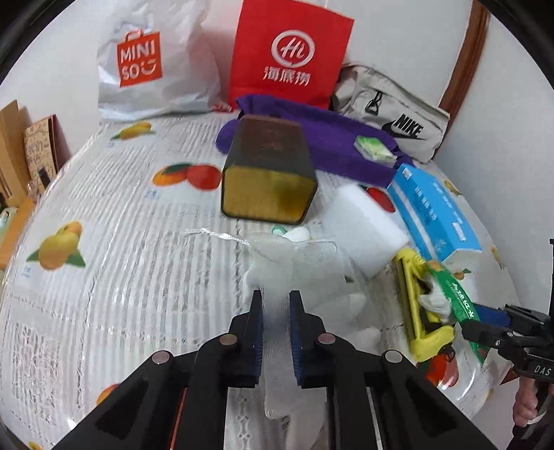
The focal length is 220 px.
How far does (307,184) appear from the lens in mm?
181

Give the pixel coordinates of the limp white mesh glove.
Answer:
(297, 265)

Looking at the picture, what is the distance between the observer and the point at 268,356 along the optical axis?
0.117m

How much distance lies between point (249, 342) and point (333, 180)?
0.843 feet

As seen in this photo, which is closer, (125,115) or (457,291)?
(457,291)

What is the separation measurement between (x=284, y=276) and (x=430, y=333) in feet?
0.447

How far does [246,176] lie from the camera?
0.174m

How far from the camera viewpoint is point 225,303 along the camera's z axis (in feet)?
0.494

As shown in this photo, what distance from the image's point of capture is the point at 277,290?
14.5cm

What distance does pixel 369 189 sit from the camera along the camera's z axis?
12.04 inches

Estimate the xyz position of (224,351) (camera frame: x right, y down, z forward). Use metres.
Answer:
(-0.019, 0.046, 0.070)

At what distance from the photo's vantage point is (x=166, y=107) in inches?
12.51

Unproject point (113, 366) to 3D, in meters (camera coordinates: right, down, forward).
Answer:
(-0.114, 0.094, 0.094)

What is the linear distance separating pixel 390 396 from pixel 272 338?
0.090 m

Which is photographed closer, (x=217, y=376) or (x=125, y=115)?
(x=217, y=376)

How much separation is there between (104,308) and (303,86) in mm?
494

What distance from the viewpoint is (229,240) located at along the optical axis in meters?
0.191
